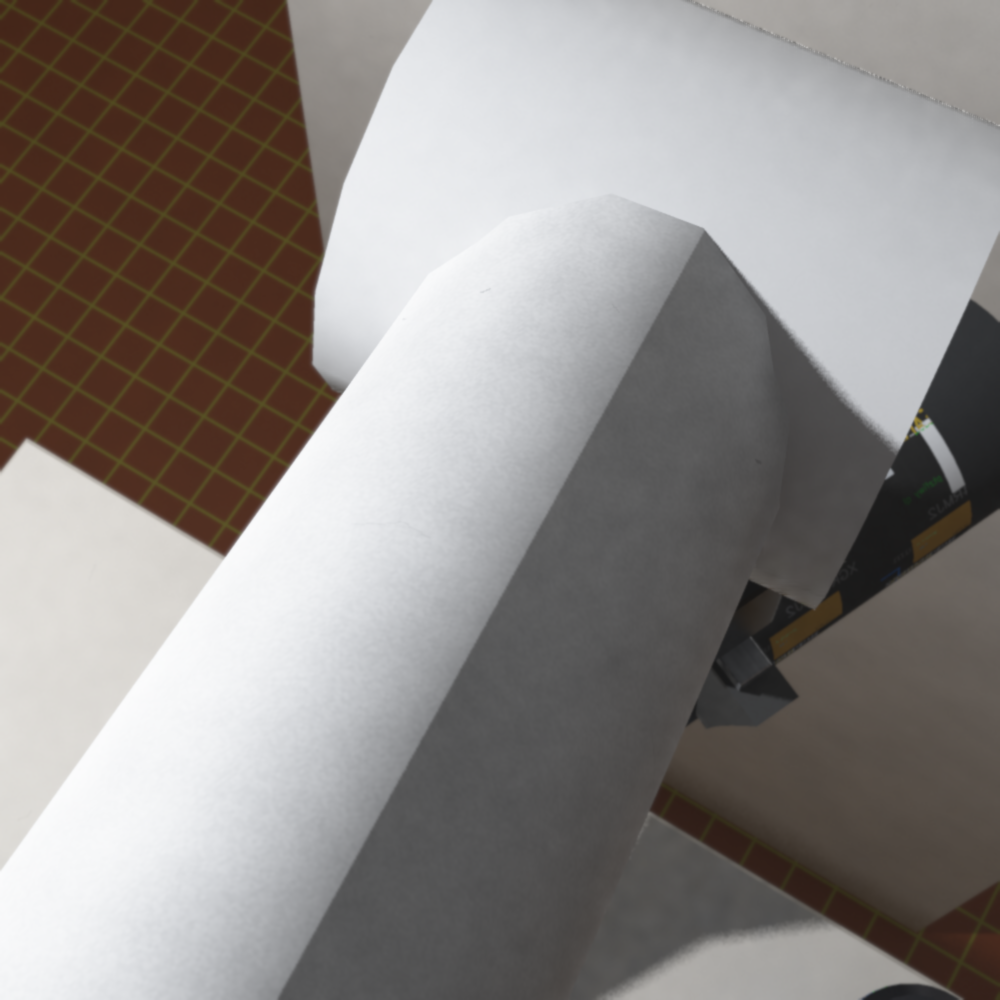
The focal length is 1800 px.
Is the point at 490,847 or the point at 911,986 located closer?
the point at 490,847

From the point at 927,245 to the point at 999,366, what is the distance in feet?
0.985

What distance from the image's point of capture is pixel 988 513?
60.5 centimetres

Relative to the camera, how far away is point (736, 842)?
60.43 inches

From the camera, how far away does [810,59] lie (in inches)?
12.66

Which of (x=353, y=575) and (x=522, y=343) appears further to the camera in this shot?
(x=522, y=343)

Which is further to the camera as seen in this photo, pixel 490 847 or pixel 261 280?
pixel 261 280

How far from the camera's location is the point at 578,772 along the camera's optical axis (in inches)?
9.48

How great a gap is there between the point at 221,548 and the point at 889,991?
1.138 meters

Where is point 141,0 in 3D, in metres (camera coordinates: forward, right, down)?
(1.844, -0.367, -0.512)

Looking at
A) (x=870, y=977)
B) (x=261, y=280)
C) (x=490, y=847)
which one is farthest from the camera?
(x=261, y=280)

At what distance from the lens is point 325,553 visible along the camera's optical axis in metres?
0.248

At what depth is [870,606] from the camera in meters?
0.998

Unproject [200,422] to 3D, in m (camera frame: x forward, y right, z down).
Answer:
(1.671, -0.278, -0.072)

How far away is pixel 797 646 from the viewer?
0.593 metres

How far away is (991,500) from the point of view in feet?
1.957

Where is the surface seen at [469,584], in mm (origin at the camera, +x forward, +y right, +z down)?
(243, -4, 11)

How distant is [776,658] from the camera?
1.931ft

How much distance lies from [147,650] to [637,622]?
500mm

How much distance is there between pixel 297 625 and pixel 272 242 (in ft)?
5.051

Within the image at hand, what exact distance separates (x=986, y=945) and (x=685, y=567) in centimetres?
134.4

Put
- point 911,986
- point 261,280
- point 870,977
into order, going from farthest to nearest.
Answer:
point 261,280 > point 870,977 > point 911,986

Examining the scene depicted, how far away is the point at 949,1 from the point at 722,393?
1.097 feet
